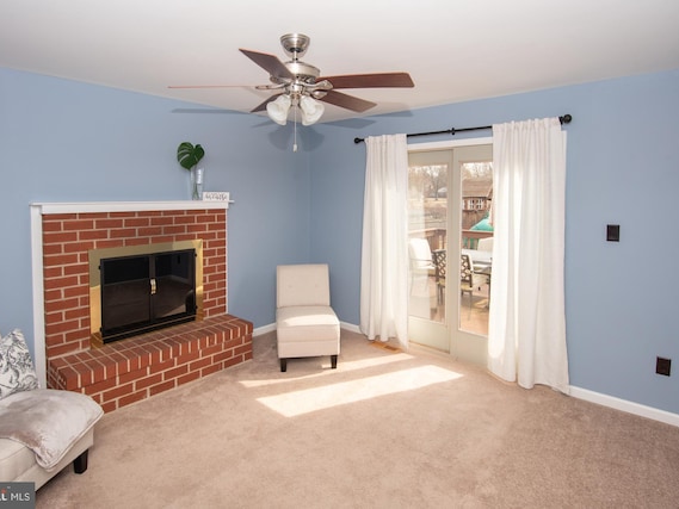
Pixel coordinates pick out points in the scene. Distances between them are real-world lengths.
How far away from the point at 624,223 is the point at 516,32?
1663 millimetres

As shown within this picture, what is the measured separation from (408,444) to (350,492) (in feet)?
1.96

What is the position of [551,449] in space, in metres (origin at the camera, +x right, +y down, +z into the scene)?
(1.28, 1.18, 2.76)

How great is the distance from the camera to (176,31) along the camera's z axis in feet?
7.65

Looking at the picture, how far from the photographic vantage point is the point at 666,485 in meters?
2.44

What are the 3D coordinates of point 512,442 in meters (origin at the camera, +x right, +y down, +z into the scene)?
(1.07, 1.17, 2.83)

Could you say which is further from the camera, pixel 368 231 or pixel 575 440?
pixel 368 231

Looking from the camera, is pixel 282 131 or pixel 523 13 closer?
pixel 523 13

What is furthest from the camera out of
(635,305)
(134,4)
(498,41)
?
(635,305)

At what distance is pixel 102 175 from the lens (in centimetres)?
354

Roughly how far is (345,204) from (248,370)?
2.07 m

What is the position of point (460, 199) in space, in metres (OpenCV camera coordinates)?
(1.07, -0.49, 4.07)

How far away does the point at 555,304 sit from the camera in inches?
136

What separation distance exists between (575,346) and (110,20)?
12.0 feet

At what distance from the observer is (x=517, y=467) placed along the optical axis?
257 centimetres

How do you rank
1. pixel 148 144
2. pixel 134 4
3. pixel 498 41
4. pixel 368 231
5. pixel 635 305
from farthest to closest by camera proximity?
pixel 368 231, pixel 148 144, pixel 635 305, pixel 498 41, pixel 134 4

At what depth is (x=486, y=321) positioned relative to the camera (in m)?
4.07

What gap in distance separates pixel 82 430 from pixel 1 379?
0.50 meters

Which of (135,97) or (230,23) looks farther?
(135,97)

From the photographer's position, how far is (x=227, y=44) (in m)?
2.51

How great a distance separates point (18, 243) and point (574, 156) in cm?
401

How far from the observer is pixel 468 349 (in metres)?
4.15

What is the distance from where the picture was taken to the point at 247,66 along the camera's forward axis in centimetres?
287
